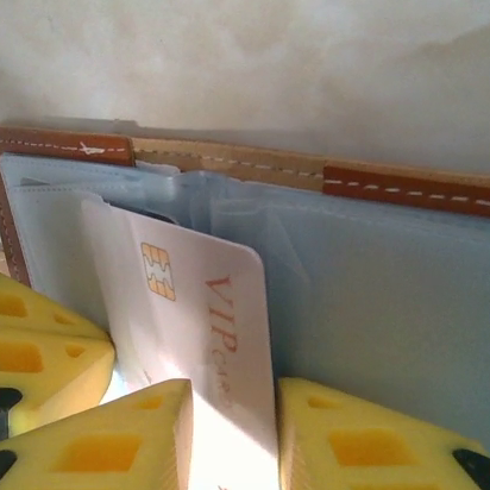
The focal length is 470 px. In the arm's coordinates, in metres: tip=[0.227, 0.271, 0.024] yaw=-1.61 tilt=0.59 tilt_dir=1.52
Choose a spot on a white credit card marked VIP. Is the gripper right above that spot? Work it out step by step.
White credit card marked VIP: pixel (209, 303)
Where the gripper would land: (235, 400)
Gap right in the image ≈ -0.005 m
Gap up in the image ≈ 0.022 m
Image right, in the arm's axes = (cos(yaw), sin(yaw)) = (cos(-1.61), sin(-1.61)) = (-0.039, -0.999)
Image up, in the arm's axes = (-sin(yaw), cos(yaw)) = (0.999, -0.039)
Move = gap right · image right + gap up · image up = -0.005 · (-0.039, -0.999) + 0.022 · (0.999, -0.039) = (0.022, 0.004) m
Target = tip + move = (0.227, 0.271) + (0.022, 0.004) = (0.249, 0.275) m
Distance to move = √(0.022² + 0.004²) = 0.022 m
Lined up (within 0.02 m)? 0.022 ≥ 0.02, so no
